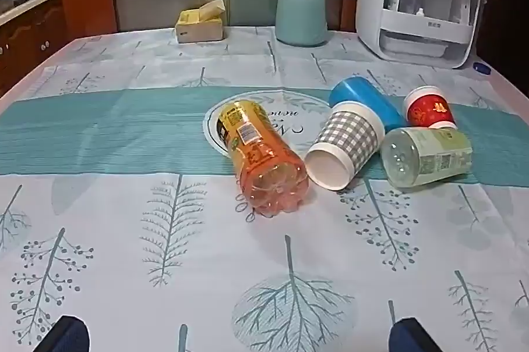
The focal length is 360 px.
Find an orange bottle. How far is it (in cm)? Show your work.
Pixel: (262, 153)
Edge pixels: (233, 165), (289, 148)
Size in the image = √((289 − 233)² + (165 − 148)²) = 59 px
Physical size ≈ 6.0 cm
Depth = focal length × physical size / size in the image = 360 × 6.0 / 59 = 36.6 cm
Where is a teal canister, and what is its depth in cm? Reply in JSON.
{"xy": [302, 16], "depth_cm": 71.0}
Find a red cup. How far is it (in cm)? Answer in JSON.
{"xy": [429, 107], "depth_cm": 44.1}
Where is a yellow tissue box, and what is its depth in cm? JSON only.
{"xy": [198, 22], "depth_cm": 75.6}
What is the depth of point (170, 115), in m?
0.528
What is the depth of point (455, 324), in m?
0.274
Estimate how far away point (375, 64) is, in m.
0.707
